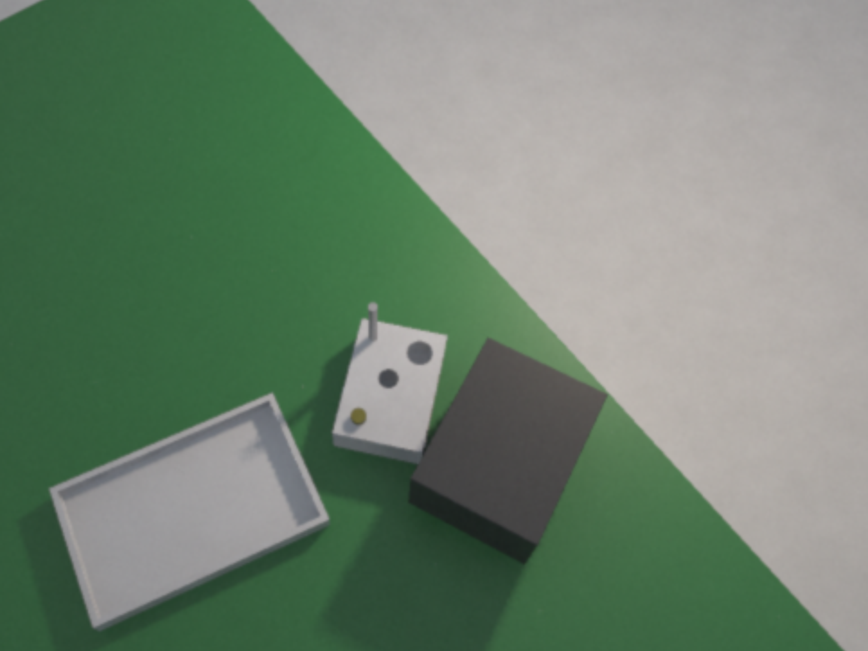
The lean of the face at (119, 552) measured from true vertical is 90°.
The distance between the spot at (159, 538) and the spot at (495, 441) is 300 millimetres.
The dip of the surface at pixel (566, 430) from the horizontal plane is 0°.
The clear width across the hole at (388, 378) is 19 millimetres.
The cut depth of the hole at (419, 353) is 18 millimetres.
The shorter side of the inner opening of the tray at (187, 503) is 117 millimetres.
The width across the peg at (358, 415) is 14 millimetres.
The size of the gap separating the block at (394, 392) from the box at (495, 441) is 6 millimetres.
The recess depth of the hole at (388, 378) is 26 millimetres.
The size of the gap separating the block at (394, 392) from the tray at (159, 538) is 32 millimetres.
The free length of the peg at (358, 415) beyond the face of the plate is 7 millimetres.
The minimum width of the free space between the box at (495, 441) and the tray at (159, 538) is 71 millimetres.
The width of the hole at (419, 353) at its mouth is 24 millimetres.
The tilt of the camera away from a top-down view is 26°.
